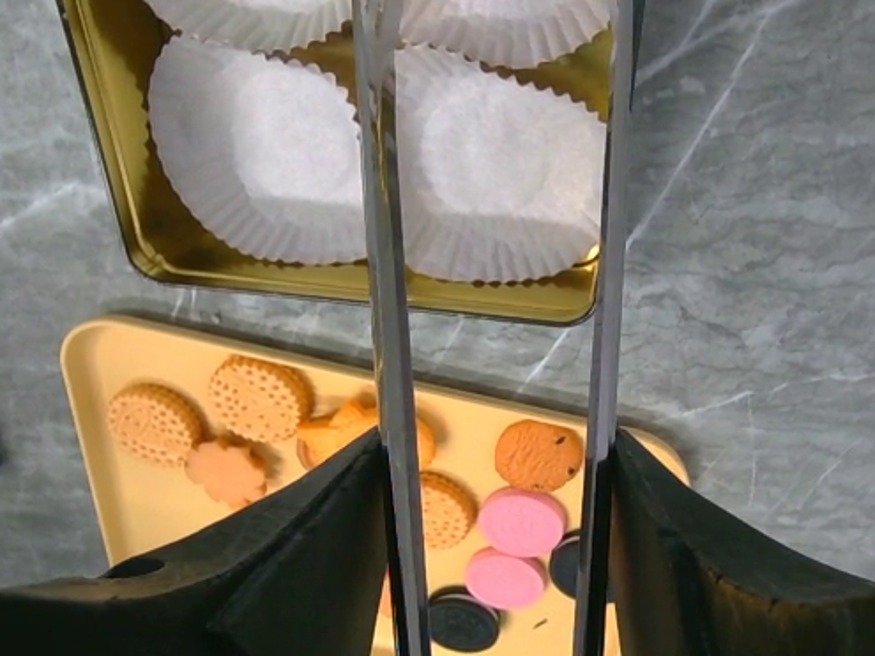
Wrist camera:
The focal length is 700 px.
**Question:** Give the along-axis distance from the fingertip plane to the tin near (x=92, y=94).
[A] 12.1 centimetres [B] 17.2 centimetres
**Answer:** [A]

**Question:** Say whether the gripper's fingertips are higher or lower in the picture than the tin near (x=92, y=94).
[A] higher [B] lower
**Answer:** [B]

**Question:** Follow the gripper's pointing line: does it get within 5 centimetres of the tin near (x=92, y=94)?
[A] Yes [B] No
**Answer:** [B]

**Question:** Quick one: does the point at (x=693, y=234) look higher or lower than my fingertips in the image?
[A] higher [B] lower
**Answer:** [A]

